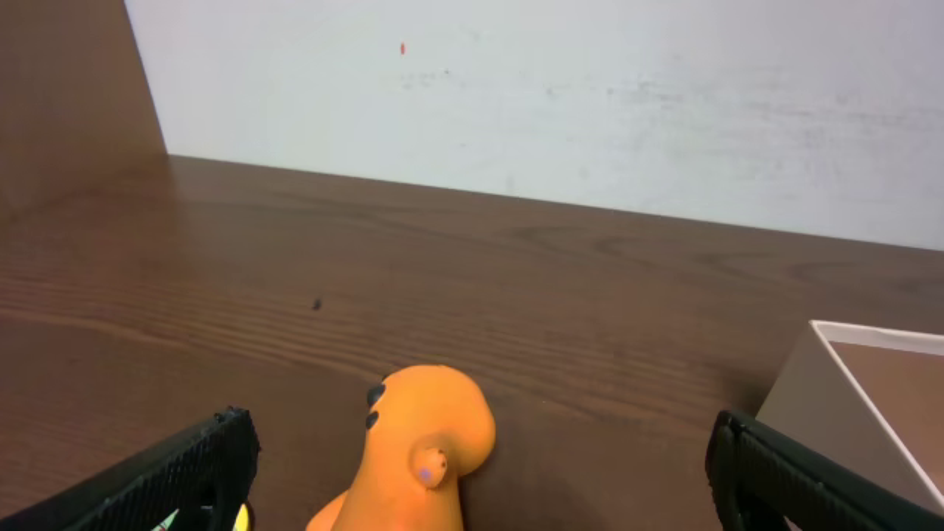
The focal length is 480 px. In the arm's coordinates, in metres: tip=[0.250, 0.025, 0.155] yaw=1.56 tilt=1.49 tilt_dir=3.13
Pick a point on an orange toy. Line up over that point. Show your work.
Orange toy: at (431, 422)
Where the gripper would land: below the image
Error right in the image: about -0.013 m
Error up in the image: about 0.096 m
Image right, in the arm's axes = (cos(yaw), sin(yaw)) = (cos(1.56), sin(1.56)) = (0.011, 1.000)
Image up, in the arm's axes = (-sin(yaw), cos(yaw)) = (-1.000, 0.011)
Move = error right * image right + error up * image up = -0.013 * (0.011, 1.000) + 0.096 * (-1.000, 0.011) = (-0.096, -0.012) m
Goal = tip + move = (0.250, 0.025) + (-0.096, -0.012) = (0.154, 0.013) m
Distance to move = sqrt((-0.096)^2 + (-0.012)^2) = 0.097 m
Already lined up (within 0.02 m)? 0.097 >= 0.02, so no
